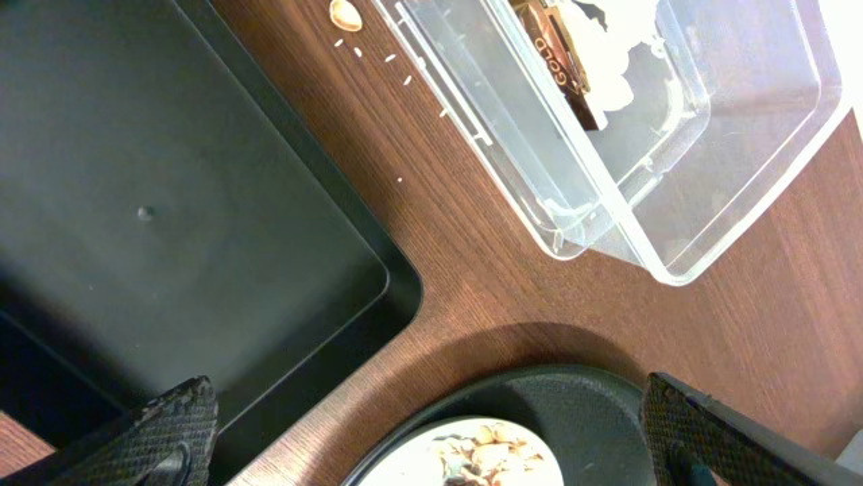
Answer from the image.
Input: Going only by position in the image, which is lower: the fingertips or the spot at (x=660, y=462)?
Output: the spot at (x=660, y=462)
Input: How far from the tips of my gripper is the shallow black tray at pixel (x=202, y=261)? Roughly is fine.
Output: around 0.20 m
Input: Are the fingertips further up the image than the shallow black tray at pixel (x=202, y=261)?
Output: no
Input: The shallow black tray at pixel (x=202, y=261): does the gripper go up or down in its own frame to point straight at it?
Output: down
